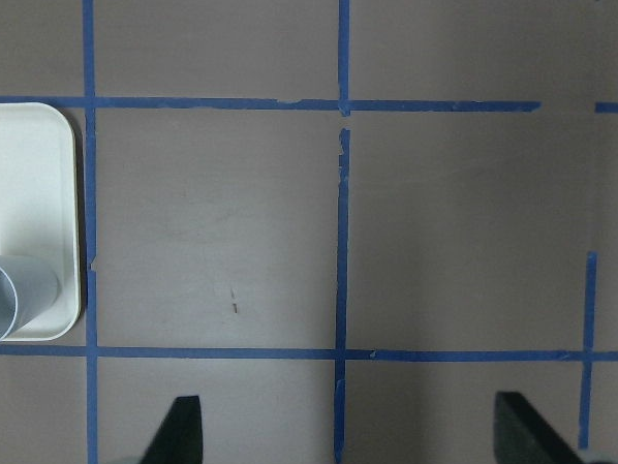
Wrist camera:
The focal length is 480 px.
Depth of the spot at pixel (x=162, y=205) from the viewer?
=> 45.9 centimeters
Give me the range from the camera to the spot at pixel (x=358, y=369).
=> 46.9 centimeters
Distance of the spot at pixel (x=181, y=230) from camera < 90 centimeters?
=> yes
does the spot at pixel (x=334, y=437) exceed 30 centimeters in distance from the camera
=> yes
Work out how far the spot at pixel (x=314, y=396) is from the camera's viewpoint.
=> 47.1 centimeters
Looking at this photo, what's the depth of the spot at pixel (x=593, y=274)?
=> 46.4 centimeters
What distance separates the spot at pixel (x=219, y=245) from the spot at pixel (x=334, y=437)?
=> 22.1 centimeters
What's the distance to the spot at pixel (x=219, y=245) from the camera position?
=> 46.2 centimeters
